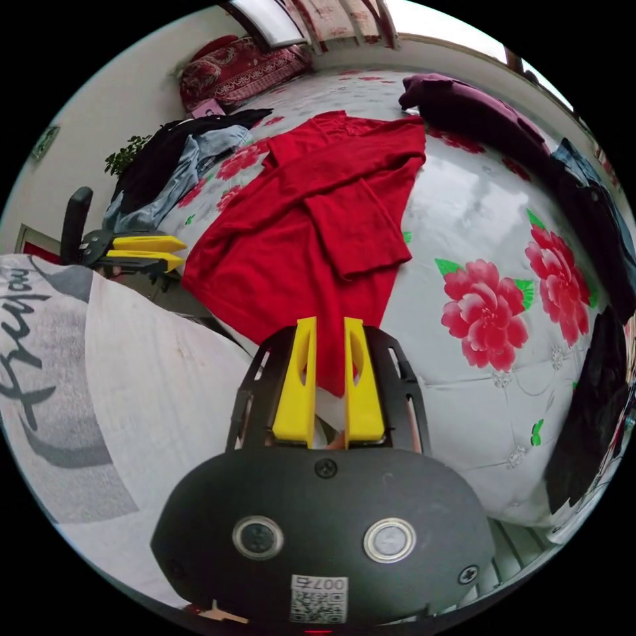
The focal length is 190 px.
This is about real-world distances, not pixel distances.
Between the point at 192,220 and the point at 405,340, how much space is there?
59.5 cm

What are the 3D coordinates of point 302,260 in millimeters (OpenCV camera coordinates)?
(-19, -96, 267)

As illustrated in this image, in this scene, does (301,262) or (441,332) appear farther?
(301,262)

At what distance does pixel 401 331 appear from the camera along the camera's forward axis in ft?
0.711

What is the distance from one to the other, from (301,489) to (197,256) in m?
0.450

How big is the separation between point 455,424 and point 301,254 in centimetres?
31.5

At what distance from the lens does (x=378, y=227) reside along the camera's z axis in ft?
0.783

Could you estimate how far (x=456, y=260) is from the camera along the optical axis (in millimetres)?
211

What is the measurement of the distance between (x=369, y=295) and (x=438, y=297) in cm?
9.4

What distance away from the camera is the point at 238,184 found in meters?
0.386

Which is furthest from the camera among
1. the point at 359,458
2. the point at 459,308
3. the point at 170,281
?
the point at 170,281

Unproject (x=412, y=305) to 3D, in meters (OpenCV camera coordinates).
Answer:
(0.125, -0.025, 0.220)

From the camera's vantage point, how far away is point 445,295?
0.209m

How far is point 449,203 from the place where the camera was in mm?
226

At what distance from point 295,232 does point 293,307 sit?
0.127 m

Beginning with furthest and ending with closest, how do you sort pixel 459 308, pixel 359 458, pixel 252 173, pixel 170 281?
pixel 170 281 > pixel 252 173 > pixel 459 308 > pixel 359 458

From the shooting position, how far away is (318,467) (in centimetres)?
4.5

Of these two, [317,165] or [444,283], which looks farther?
[317,165]

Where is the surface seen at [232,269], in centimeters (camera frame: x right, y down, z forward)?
(-14.5, -9.5, 30.0)

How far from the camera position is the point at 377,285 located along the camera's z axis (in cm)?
23.2

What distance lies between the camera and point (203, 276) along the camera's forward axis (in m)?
0.331

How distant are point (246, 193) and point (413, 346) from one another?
446 millimetres

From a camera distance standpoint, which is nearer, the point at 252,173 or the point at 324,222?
the point at 324,222
